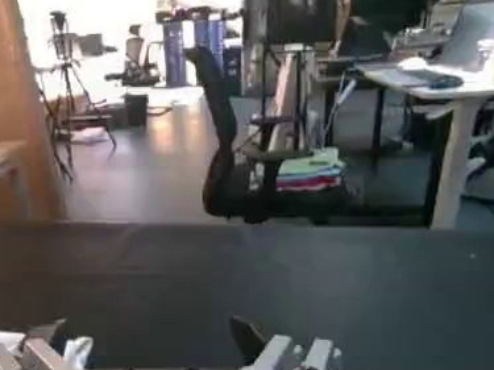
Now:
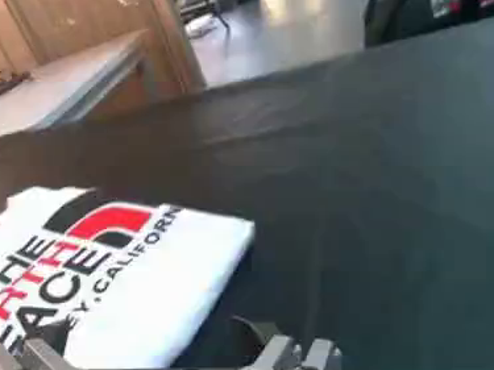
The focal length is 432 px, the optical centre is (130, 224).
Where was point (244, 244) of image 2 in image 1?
hidden
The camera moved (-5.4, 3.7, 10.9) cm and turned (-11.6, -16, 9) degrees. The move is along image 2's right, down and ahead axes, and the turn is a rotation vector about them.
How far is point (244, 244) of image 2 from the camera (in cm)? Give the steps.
Match in image 1: hidden, so can't triangulate
Depth ≈ 31.5 cm
